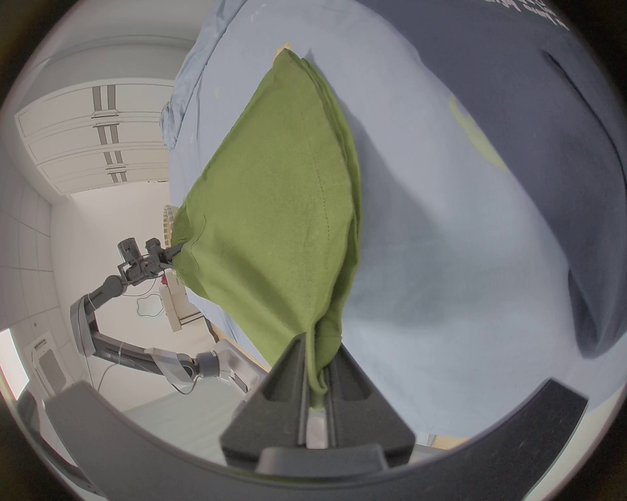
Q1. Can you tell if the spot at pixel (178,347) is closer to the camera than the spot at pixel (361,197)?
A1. nope

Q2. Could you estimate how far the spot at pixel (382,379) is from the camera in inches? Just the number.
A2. 4.6

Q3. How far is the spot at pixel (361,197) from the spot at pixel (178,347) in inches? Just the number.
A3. 162.0

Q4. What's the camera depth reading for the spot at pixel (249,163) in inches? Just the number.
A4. 6.4

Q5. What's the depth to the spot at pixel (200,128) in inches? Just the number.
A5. 13.1

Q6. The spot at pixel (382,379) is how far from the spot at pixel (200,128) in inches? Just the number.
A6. 23.6

